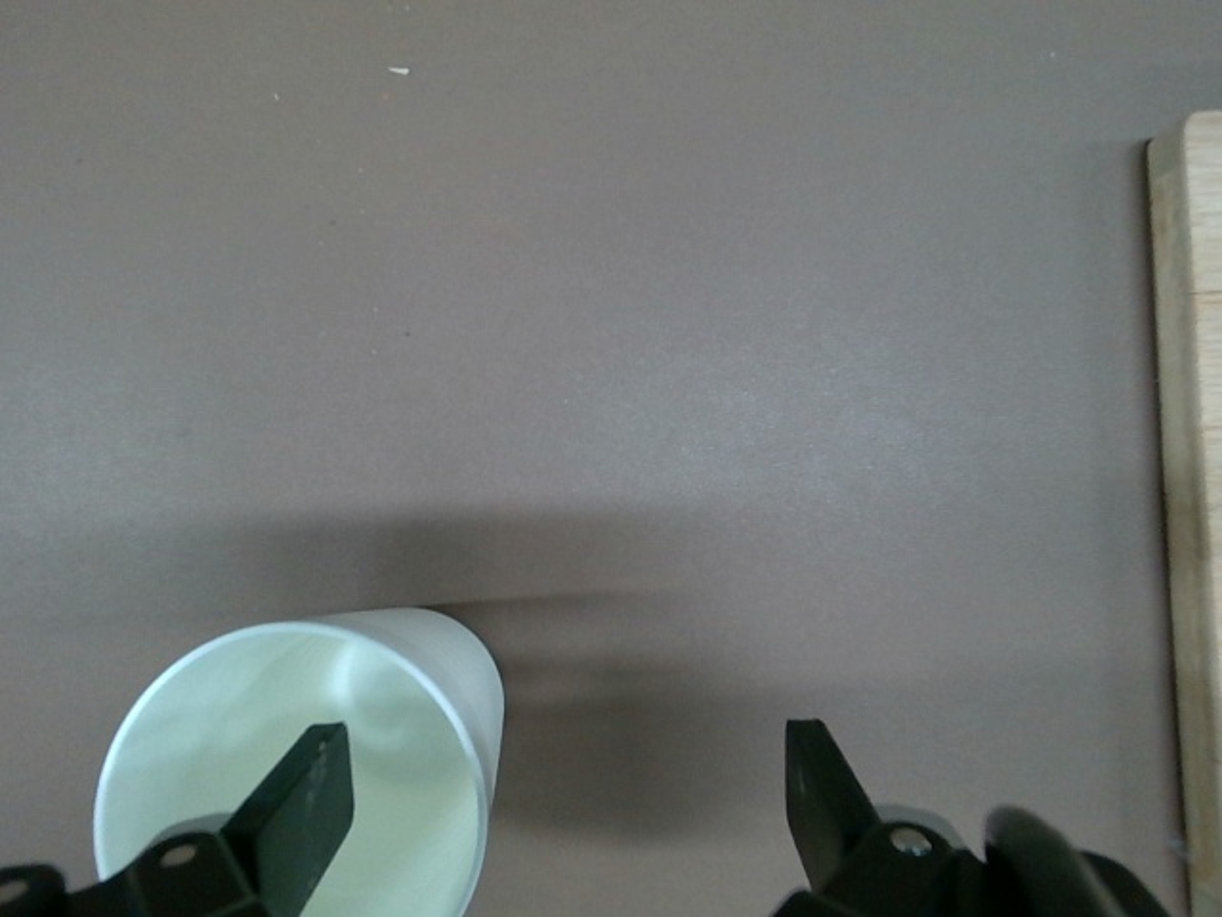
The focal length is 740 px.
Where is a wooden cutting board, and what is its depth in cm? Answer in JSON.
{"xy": [1186, 157], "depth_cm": 20.8}
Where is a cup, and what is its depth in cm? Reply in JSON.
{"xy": [210, 749], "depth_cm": 16.2}
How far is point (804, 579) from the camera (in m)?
0.219
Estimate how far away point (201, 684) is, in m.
0.152
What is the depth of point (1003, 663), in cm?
21.7
